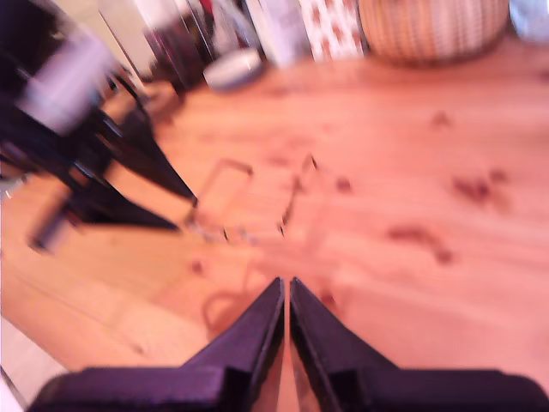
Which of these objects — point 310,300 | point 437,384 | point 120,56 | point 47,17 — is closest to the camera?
point 437,384

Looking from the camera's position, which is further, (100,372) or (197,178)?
(197,178)

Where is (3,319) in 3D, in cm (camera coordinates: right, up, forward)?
(-33.6, -13.6, 47.2)

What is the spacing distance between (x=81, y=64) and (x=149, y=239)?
11.05 inches

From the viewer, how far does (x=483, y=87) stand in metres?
0.496

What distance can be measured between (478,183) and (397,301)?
153 mm

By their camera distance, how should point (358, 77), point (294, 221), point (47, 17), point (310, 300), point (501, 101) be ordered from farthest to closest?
point (358, 77)
point (501, 101)
point (294, 221)
point (47, 17)
point (310, 300)

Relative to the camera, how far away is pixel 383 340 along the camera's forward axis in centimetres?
29.0

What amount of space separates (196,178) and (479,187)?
37.7cm

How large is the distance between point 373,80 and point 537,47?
8.73 inches

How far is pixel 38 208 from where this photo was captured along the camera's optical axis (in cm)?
69.4

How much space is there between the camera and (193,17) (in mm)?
902

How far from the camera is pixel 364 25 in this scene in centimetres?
64.1

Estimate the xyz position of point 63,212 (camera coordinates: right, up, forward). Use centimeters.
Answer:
(-17.0, -0.3, 30.6)

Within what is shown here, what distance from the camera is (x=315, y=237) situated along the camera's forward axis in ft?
1.300

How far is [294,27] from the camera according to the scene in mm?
780

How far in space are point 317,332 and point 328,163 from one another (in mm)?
408

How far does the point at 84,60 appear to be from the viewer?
25.4 cm

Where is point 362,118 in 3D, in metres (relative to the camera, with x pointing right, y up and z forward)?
(0.115, 0.126, 0.544)

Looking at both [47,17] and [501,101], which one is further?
[501,101]

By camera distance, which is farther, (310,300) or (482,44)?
(482,44)

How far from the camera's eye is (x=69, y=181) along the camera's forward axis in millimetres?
311

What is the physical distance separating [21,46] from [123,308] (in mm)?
263
